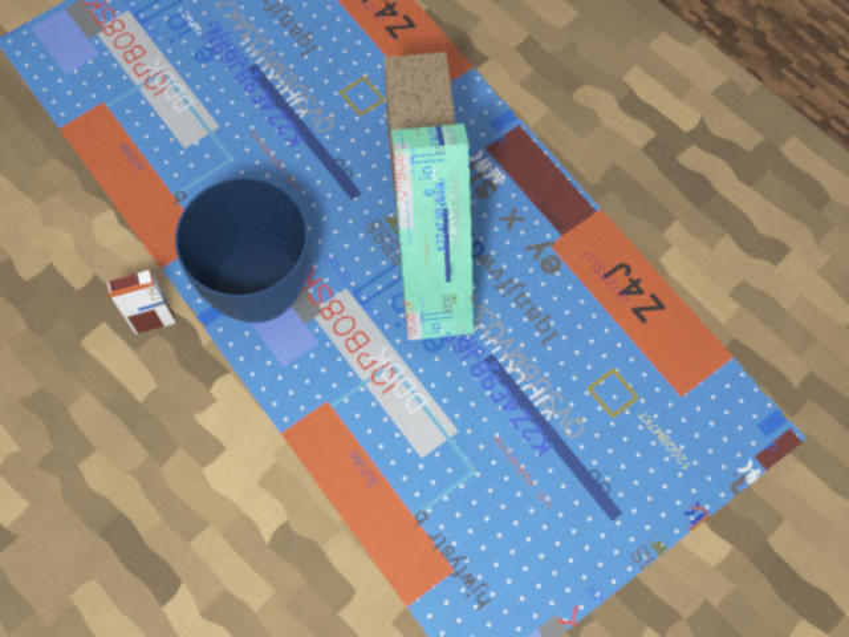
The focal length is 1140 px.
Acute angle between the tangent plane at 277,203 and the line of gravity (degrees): 4 deg
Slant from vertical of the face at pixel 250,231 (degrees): 16 deg
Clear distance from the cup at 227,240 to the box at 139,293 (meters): 0.021 metres
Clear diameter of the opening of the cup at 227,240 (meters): 0.088 metres
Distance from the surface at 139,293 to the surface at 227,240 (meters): 0.094 metres
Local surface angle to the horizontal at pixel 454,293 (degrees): 60 deg
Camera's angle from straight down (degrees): 21 deg
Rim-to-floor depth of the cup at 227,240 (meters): 0.083 metres
